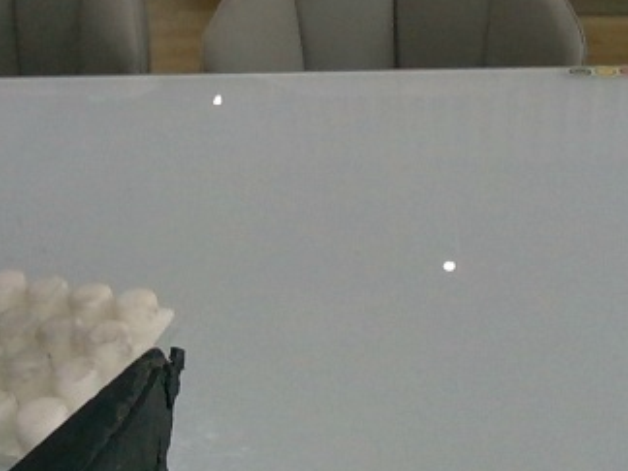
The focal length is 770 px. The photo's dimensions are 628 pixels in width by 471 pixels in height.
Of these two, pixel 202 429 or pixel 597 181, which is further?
pixel 597 181

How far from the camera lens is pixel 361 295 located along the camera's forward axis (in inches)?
21.26

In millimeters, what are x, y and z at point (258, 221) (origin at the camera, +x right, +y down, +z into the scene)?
(-43, -12, 632)

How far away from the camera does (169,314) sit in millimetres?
520

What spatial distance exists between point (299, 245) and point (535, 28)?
1.577 ft

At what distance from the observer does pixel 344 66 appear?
1012 mm

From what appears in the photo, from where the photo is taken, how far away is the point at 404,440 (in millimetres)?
428

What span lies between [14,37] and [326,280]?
2.612 feet

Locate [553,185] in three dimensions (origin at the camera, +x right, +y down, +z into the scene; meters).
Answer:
(0.205, -0.043, 0.644)

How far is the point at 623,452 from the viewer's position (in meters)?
0.407

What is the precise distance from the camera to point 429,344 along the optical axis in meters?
0.492

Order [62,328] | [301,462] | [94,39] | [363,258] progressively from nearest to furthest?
[301,462]
[62,328]
[363,258]
[94,39]

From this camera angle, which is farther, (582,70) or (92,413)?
(582,70)

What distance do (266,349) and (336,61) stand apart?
23.55 inches

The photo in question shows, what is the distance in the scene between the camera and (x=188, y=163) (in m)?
0.726

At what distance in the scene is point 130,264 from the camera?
591 millimetres

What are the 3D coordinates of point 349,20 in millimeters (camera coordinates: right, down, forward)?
(47, -281, 993)

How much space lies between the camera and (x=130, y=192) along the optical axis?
68.7 cm

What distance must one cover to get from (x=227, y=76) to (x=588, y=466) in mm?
620

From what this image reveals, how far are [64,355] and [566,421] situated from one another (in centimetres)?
28.8

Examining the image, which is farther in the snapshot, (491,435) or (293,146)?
(293,146)

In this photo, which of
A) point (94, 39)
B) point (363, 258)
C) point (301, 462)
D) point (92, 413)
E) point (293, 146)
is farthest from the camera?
point (94, 39)

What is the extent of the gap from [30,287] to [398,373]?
0.245m
